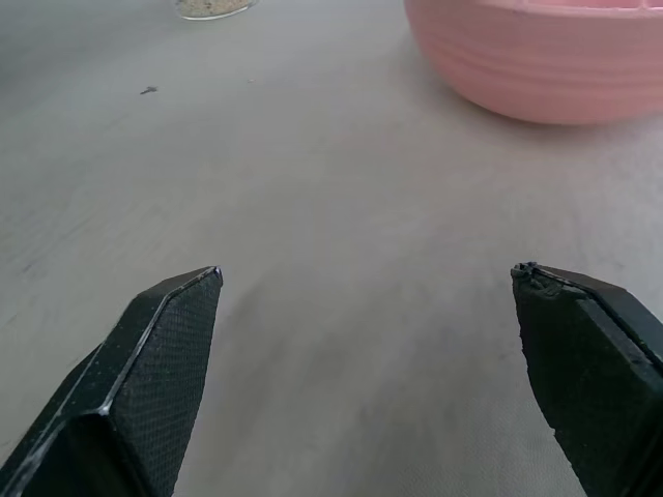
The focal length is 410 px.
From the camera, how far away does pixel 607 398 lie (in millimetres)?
64

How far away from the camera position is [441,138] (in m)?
0.167

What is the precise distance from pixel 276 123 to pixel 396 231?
8.6 centimetres

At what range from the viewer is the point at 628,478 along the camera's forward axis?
0.060 metres

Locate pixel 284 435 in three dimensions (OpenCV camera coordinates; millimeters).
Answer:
(-10, 45, 99)

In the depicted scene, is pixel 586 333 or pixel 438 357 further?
pixel 438 357

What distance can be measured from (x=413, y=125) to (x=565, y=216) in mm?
71

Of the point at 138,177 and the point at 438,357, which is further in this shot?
the point at 138,177

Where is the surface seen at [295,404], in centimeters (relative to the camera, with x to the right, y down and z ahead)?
(-0.8, 4.0, 10.4)

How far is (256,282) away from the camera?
0.130m

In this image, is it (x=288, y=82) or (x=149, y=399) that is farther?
(x=288, y=82)

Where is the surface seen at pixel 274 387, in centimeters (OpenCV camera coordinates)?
(-1.3, 3.6, 10.7)

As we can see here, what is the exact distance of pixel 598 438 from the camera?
2.59 inches

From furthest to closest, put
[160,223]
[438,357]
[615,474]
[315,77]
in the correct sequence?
[315,77]
[160,223]
[438,357]
[615,474]

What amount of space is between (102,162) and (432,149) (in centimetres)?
14.6

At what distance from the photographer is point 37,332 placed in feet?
0.423

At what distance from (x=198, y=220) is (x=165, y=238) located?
14 mm

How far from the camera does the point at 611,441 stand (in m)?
0.063

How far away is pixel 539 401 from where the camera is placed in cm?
8.3

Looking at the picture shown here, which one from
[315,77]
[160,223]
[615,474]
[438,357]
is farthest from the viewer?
[315,77]

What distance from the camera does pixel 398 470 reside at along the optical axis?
0.303ft

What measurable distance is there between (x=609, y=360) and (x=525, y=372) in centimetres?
3.6

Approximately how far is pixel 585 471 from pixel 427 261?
0.229 ft
